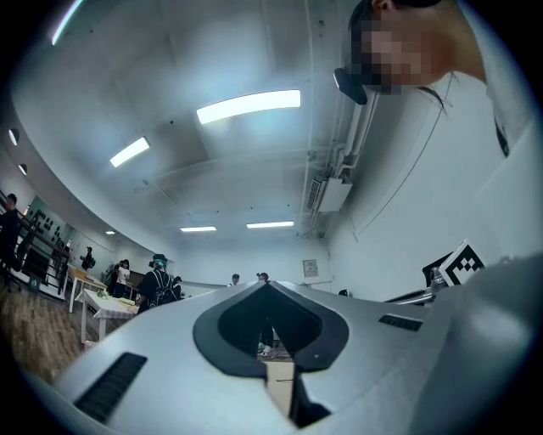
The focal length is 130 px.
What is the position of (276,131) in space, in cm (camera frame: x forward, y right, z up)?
(209.1, 10.3, 158.2)

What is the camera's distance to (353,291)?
2.459 metres

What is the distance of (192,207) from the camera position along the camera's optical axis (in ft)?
11.989

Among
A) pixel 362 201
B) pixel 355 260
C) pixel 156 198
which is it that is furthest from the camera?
pixel 156 198

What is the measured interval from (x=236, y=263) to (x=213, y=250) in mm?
1139

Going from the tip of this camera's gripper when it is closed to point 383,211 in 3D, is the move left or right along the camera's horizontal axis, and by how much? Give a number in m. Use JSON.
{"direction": "right", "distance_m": 1.839}

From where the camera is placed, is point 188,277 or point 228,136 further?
point 188,277

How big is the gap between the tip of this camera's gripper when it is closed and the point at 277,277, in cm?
438.1

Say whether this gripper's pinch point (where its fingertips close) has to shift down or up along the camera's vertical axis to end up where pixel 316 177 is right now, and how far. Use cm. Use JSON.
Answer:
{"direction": "up", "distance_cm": 82.3}

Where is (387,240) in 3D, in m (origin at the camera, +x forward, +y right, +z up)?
(1.602, 1.866, -0.382)

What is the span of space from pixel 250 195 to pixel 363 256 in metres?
3.025

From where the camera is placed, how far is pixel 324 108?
1.716m

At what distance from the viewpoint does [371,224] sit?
2011mm

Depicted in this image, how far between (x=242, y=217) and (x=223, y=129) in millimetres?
2631

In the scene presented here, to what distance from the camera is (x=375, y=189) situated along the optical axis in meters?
1.835

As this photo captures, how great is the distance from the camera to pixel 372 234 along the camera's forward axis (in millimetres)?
1965

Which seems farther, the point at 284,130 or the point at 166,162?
the point at 166,162

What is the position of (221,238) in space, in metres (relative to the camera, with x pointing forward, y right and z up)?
(4.988, -2.027, -0.873)

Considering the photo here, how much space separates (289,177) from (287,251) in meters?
2.643

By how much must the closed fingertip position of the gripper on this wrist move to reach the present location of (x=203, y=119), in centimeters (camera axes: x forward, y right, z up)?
(110.6, -82.3, 123.8)

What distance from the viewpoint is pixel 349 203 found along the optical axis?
2727 mm

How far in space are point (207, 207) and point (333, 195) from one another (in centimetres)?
344.7

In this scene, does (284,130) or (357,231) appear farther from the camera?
(357,231)

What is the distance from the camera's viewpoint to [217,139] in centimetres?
216.3

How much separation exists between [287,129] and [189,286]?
582.4 centimetres

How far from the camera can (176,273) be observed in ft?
14.033

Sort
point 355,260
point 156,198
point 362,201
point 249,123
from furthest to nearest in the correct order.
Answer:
1. point 156,198
2. point 355,260
3. point 362,201
4. point 249,123
